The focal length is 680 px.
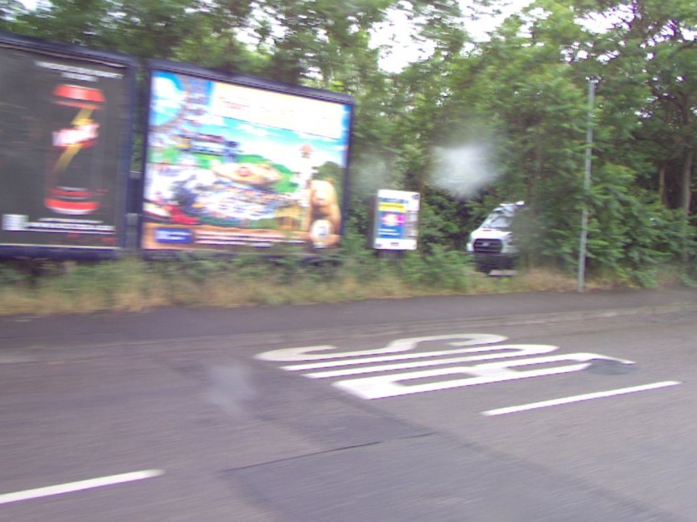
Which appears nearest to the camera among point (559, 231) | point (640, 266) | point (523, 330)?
point (523, 330)

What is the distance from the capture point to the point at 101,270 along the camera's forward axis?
9174 millimetres

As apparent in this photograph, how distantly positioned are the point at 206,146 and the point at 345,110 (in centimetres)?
276

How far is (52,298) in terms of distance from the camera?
8524mm

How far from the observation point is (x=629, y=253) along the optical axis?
16.9 m

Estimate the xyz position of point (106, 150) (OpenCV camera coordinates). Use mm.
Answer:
(-3417, -1501, 9199)

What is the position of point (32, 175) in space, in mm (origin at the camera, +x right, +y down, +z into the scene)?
(-4226, -1095, 8612)

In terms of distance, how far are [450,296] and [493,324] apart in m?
1.48

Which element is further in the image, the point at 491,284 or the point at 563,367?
the point at 491,284

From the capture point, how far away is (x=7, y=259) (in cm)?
874

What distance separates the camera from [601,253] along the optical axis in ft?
51.9

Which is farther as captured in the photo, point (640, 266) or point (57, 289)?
point (640, 266)

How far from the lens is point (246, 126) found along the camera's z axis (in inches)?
416

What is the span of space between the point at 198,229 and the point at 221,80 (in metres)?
2.23

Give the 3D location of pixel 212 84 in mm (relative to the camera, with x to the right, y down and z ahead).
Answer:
(-2055, -2570, 10054)

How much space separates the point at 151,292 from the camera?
31.0 feet

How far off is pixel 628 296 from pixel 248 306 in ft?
26.0

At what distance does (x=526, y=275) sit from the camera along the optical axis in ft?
48.0

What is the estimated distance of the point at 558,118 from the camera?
13734mm

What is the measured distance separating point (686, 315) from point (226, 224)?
321 inches

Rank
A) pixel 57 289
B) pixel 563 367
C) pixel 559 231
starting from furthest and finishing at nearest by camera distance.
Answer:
pixel 559 231, pixel 57 289, pixel 563 367

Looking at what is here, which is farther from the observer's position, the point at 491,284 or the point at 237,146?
the point at 491,284

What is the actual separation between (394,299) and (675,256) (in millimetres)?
9866
